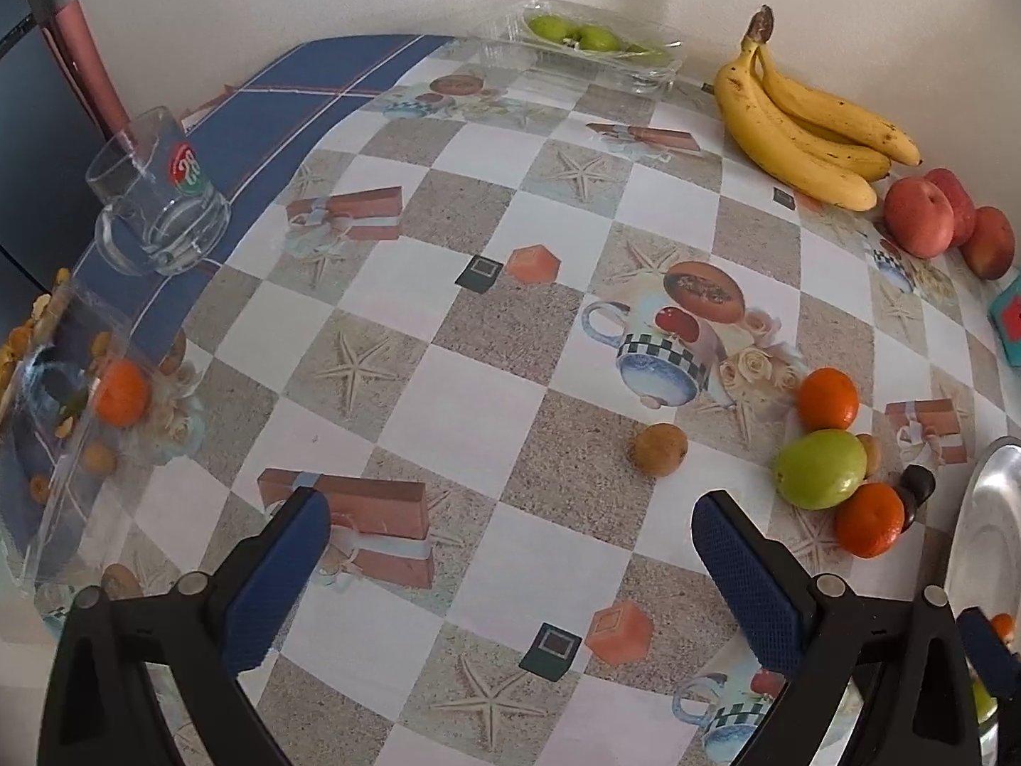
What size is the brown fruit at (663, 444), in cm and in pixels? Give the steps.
Actual span ~ 2.6 cm
Edges: (639, 470), (680, 428)
Span in pixels = sqrt((680 - 639)**2 + (470 - 428)**2) = 59 px
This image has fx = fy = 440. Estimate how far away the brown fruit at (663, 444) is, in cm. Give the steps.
Distance from the camera = focal length * actual span / span in pixels = 440 * 2.6 / 59 = 19.4 cm
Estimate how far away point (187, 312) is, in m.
0.25
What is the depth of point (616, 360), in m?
0.22
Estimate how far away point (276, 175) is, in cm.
30.5
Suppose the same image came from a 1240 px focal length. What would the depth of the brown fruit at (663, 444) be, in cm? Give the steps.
Distance from the camera = focal length * actual span / span in pixels = 1240 * 2.6 / 59 = 54.6 cm
